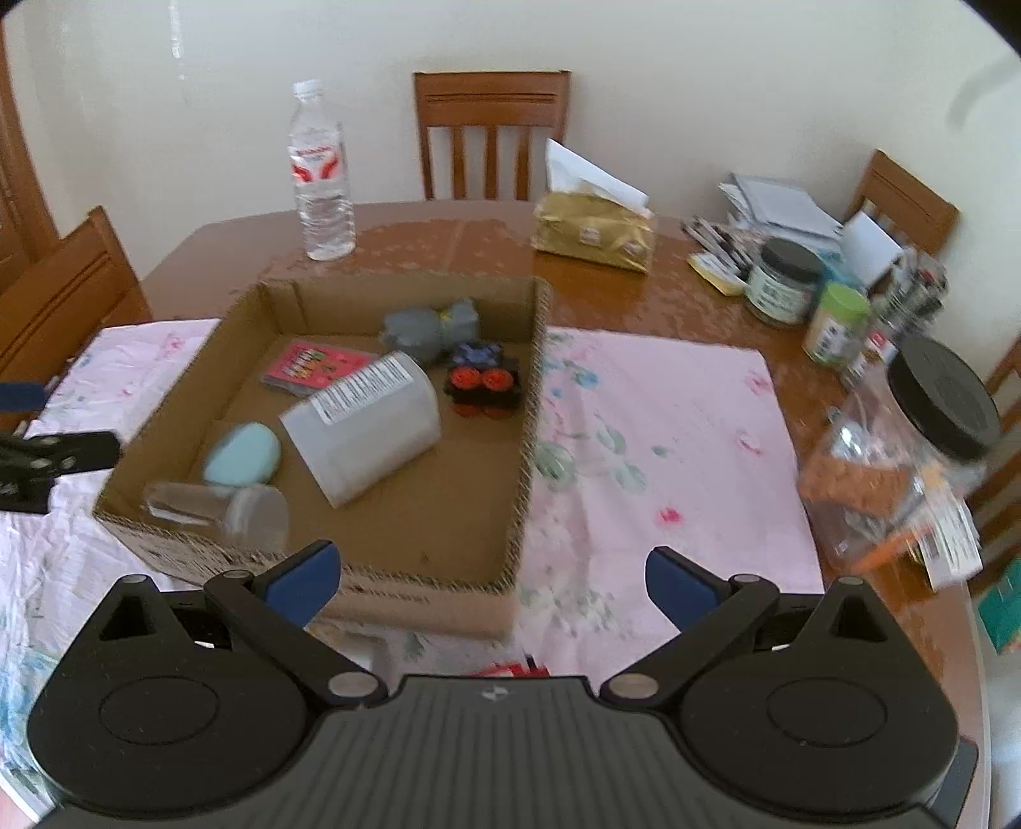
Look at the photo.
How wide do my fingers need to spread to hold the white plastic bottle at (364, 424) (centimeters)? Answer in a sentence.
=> The width of the white plastic bottle at (364, 424) is 8.2 centimeters.
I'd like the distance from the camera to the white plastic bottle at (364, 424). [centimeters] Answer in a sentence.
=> From where the picture was taken, the white plastic bottle at (364, 424) is about 24.6 centimeters away.
